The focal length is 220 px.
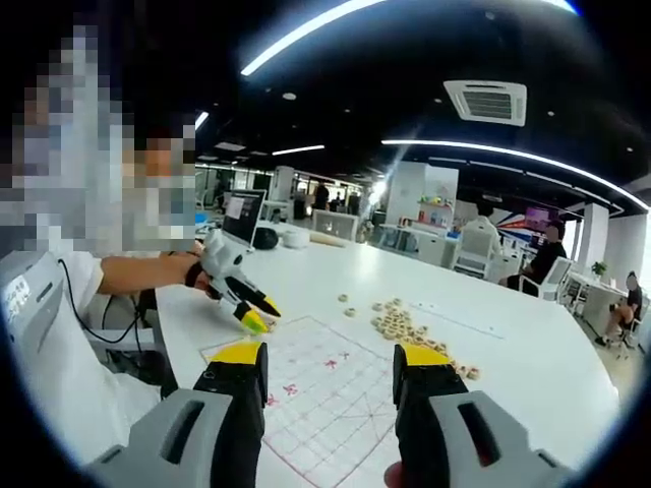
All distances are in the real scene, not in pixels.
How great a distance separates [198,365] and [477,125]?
12.485 feet

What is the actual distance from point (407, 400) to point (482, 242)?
2711 mm

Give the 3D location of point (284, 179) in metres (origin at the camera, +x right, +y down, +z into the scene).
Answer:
(-1.201, -1.732, 5.341)

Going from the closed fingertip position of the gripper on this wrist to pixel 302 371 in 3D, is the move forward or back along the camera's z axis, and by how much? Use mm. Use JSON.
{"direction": "forward", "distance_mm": 158}

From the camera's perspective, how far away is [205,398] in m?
0.052

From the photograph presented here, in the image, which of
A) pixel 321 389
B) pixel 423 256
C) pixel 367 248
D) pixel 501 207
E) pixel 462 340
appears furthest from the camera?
pixel 501 207

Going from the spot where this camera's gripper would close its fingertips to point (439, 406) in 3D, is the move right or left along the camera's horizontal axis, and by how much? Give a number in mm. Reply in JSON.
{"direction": "right", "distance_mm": 24}

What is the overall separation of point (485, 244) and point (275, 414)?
2685 millimetres

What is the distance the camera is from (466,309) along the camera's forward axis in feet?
1.818

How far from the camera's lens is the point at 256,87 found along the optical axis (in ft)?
8.124

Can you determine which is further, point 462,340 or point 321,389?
point 462,340

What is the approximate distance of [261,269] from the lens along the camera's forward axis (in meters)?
0.688

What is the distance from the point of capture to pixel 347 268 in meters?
0.841

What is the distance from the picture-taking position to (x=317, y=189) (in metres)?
5.234

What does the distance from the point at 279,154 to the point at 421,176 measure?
3732mm

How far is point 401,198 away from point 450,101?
123.24 inches

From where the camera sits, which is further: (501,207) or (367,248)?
(501,207)

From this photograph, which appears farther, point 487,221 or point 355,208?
point 355,208

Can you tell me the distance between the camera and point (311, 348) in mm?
346

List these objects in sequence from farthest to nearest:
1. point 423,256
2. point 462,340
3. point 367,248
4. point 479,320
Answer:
1. point 423,256
2. point 367,248
3. point 479,320
4. point 462,340

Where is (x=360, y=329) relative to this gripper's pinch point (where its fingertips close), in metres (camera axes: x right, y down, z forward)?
(0.053, 0.124, 0.299)

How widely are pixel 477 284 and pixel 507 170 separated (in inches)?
198.43

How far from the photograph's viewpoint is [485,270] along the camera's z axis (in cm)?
204.9

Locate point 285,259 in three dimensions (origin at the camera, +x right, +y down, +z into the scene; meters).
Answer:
(-0.180, 0.058, 0.848)

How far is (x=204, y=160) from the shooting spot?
16.115 ft

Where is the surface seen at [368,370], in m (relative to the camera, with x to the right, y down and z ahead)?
(0.063, 0.205, 0.303)

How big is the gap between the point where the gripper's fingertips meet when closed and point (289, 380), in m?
0.207
